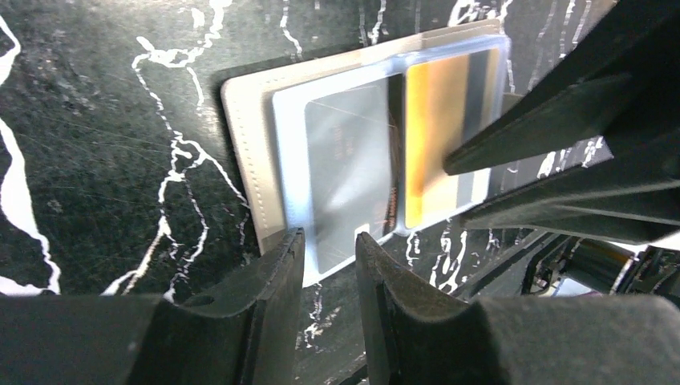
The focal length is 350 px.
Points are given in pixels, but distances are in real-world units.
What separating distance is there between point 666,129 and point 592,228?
47 millimetres

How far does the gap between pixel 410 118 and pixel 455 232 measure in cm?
12.7

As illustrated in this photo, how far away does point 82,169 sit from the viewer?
0.333 ft

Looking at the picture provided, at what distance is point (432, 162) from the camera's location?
17.7 cm

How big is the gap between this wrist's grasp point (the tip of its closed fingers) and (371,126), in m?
0.051

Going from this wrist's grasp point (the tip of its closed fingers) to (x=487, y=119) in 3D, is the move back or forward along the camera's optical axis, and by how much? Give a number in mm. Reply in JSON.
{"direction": "forward", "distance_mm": 38}

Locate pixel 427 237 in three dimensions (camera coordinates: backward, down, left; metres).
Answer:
(-0.234, 0.028, -0.064)

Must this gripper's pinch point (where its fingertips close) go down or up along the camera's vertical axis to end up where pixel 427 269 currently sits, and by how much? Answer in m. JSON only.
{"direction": "down", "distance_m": 0.036}

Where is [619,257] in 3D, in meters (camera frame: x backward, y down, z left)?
(-0.397, 0.072, -0.332)

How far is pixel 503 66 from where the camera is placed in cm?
17.7

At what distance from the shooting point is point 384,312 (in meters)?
0.070

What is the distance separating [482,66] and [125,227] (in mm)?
169

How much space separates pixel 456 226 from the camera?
253mm

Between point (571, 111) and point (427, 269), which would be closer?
point (571, 111)

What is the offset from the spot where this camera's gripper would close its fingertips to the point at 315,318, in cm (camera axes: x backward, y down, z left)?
(-4.4, 5.0, 0.8)

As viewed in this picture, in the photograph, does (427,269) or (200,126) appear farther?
(427,269)

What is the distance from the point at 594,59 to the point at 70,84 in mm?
171

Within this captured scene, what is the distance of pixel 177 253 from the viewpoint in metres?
0.129

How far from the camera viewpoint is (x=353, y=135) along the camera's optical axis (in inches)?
5.77

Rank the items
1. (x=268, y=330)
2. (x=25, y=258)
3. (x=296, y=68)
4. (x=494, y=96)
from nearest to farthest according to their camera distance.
(x=268, y=330)
(x=25, y=258)
(x=296, y=68)
(x=494, y=96)

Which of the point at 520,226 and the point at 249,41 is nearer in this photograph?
the point at 249,41

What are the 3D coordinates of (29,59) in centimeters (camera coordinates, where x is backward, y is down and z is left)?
(-8.6, -3.4, 7.7)

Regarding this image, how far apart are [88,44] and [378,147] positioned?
109 mm

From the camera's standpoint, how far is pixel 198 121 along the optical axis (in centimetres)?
11.7

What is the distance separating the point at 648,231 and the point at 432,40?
127 mm

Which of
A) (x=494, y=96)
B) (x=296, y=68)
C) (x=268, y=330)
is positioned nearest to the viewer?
(x=268, y=330)

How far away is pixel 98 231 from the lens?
110mm
